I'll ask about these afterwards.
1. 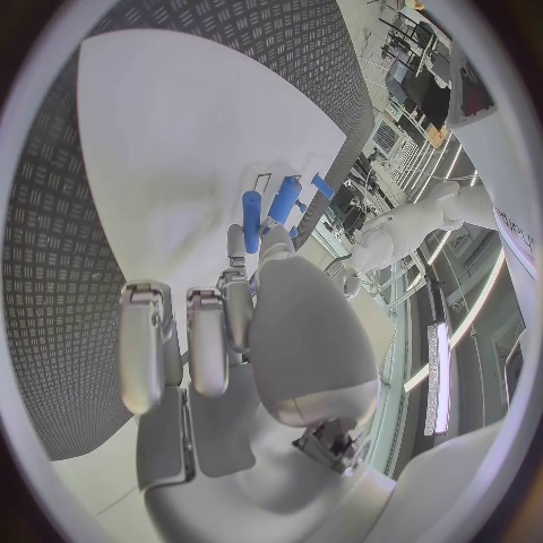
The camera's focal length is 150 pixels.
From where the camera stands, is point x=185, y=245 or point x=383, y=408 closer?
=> Point x=185, y=245
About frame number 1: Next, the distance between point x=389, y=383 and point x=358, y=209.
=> Approx. 1.94 metres
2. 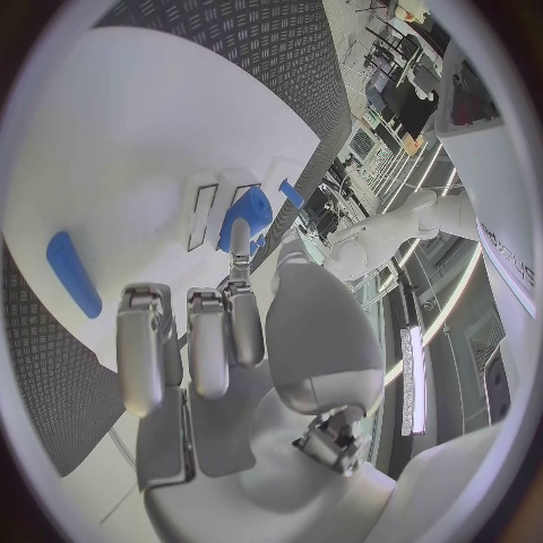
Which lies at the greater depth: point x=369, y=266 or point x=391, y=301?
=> Point x=391, y=301
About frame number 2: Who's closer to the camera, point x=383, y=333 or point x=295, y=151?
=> Point x=295, y=151
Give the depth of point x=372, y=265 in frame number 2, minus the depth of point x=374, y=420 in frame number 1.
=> -0.99 metres
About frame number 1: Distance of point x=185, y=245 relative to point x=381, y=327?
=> Approx. 1.45 metres
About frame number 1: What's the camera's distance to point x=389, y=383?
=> Approx. 1.49 metres
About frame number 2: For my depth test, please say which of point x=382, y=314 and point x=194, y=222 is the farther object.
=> Point x=382, y=314
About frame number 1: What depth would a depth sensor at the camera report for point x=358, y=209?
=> Approx. 1.48 metres
